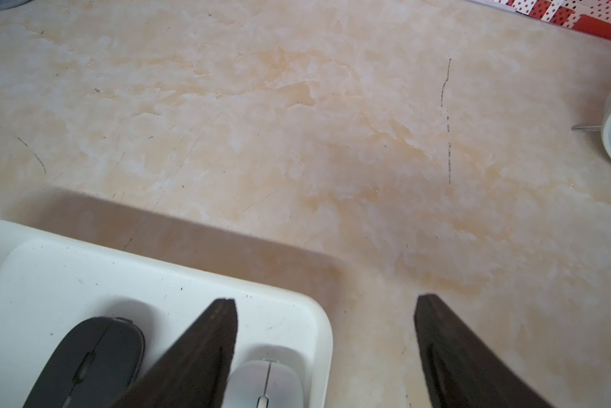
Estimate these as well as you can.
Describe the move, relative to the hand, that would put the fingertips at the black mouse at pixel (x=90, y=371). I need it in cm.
14.6 left; 9.5 down; 3.3 forward

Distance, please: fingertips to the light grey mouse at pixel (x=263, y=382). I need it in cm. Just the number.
12.6

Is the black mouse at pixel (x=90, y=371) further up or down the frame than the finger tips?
down

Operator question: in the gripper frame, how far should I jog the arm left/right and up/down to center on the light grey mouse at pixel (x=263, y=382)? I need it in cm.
4.0 left; 11.4 down

